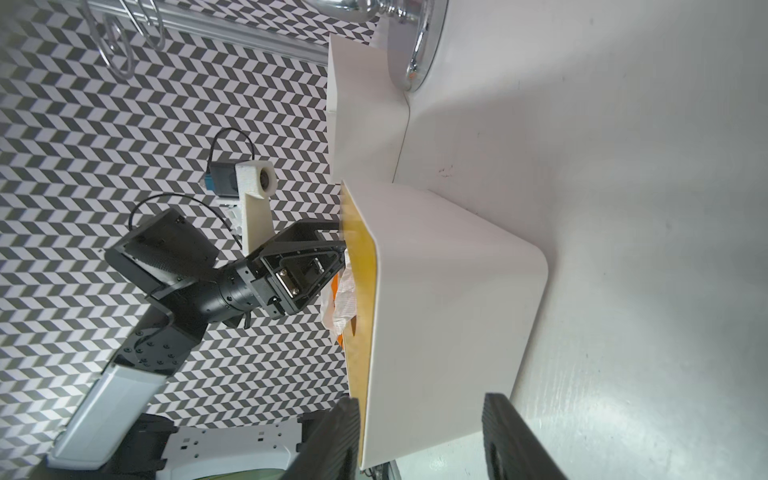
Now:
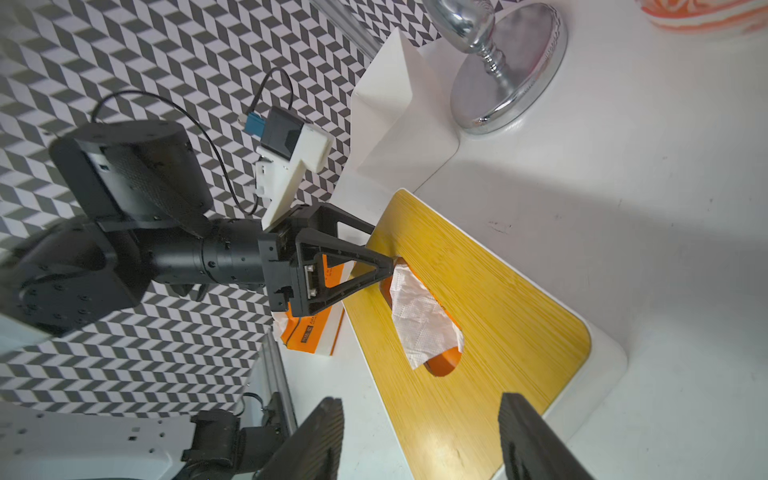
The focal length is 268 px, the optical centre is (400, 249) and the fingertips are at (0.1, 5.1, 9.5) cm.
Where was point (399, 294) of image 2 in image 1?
[345, 272]
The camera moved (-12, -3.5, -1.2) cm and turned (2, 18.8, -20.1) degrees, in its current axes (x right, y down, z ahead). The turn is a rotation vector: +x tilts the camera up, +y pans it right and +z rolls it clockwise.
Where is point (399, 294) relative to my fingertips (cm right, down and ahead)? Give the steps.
Same point in image 1: (345, 272)
Lens distortion: small
With the camera's turn undone = (345, 272) rotated by (-2, -18.8, 20.1) degrees = (237, 245)
Disparity in x = 237 - 399 = -162 px
Pixels from centre = 237 - 400 = -163 px
Depth = (focal length × move right - pixels from centre × move ahead) / disparity = (268 × (-12) - (-163) × (-1.2)) / (-162) = (-3216 - 195.6) / (-162) = -3411.6 / (-162) = 21.1 cm
Right of the camera ≈ -0.1 cm
Down from the camera ≈ 3.3 cm
From the fingertips = (right, down, depth) - fingertips = (-0.1, 3.3, 21.1) - (0.1, 5.1, 9.5) = (-0.2, -1.8, 11.6) cm
Between the fingers? no
